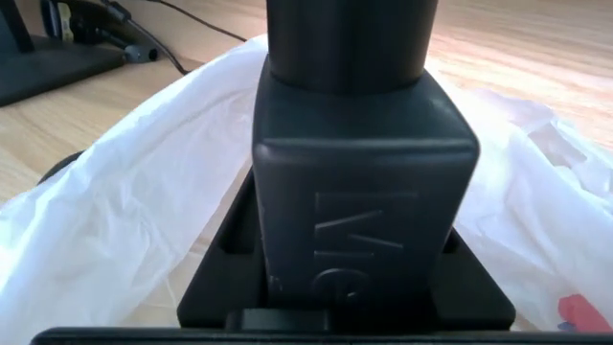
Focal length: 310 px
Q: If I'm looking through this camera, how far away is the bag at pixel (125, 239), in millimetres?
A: 113 millimetres.
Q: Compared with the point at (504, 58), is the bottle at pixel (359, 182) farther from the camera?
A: No.
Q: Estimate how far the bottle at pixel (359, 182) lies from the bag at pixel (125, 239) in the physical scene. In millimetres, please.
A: 98 millimetres.
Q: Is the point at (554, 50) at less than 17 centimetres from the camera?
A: No.
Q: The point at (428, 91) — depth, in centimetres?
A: 6.0 centimetres.
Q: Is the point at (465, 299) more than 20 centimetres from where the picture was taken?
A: No.
